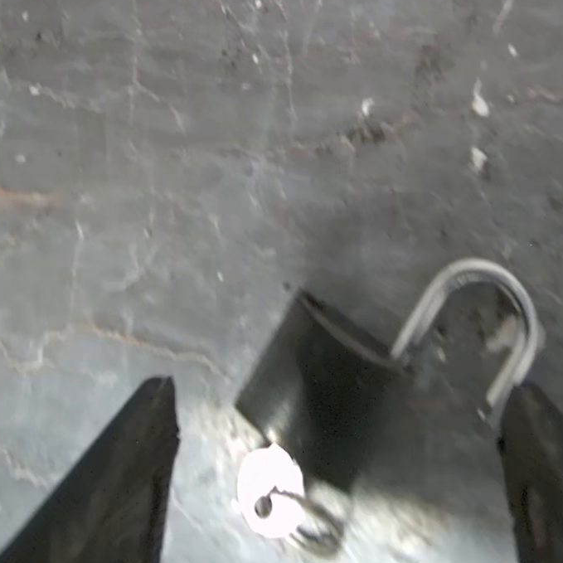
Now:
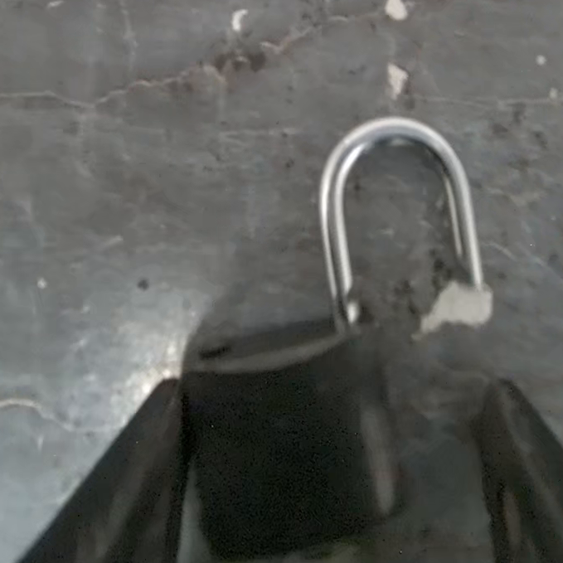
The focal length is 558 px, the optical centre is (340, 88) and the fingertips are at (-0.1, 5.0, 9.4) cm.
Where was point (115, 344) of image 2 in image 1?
[264, 326]
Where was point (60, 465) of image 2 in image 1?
[220, 407]
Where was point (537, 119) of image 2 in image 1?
out of view
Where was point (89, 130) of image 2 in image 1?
[260, 174]
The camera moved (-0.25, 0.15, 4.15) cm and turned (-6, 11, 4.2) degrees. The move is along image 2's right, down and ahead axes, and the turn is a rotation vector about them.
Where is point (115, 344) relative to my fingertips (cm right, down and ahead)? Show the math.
Same point in image 1: (264, 326)
Lens distortion: small, but non-square pixels can throw off triangulation
Depth ≈ 9.8 cm
Right of the camera ≈ -3.9 cm
Down from the camera ≈ 4.2 cm
Offset = (right, down, depth) - fingertips = (-3.9, 4.2, 9.8) - (-0.1, 5.0, 9.4) = (-3.8, -0.8, 0.4) cm
If I closed now, would that point be between the fingertips? maybe
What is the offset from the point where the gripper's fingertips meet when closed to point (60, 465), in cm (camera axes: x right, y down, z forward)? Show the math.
Same point in image 1: (220, 407)
Lens distortion: small
Corrected for the turn = (220, 407) rotated by (6, -11, -4.2) degrees = (134, 360)
Shift in y = 360 - 465 = -105 px
Pixels from centre = 360 - 88 = 272 px
Depth = (focal length × move down - pixels from centre × move ahead) / shift = (558 × 0.15 - 272 × 4.15) / (-105) = (83.7 - 1128.8) / (-105) = -1045.1 / (-105) = 10.0 cm
Right of the camera ≈ -5.0 cm
Down from the camera ≈ 6.3 cm
Offset = (right, down, depth) - fingertips = (-5.0, 6.3, 10.0) - (-0.1, 5.0, 9.4) = (-4.9, 1.3, 0.6) cm
If I closed now, would that point be between the fingertips? maybe
